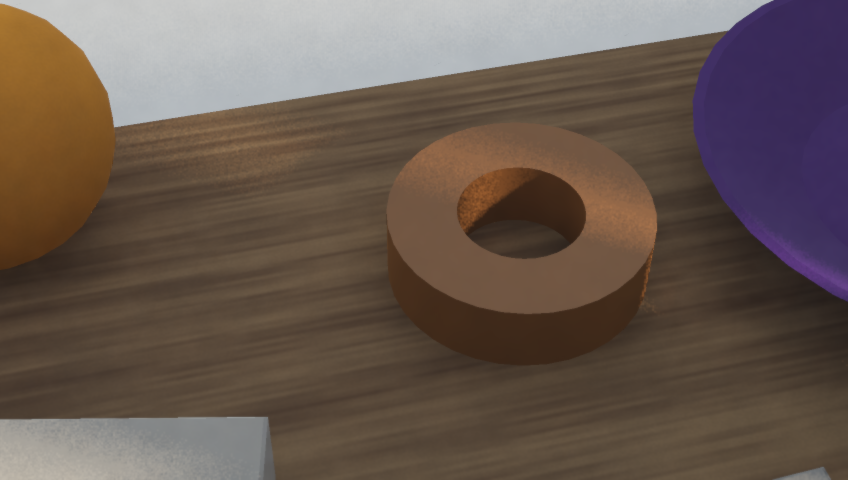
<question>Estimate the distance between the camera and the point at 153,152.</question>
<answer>38.1 cm</answer>
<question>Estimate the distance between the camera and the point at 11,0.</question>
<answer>164.1 cm</answer>
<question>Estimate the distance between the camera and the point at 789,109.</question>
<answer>38.2 cm</answer>
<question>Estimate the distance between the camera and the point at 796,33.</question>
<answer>39.3 cm</answer>
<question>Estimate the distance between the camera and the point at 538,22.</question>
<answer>161.6 cm</answer>
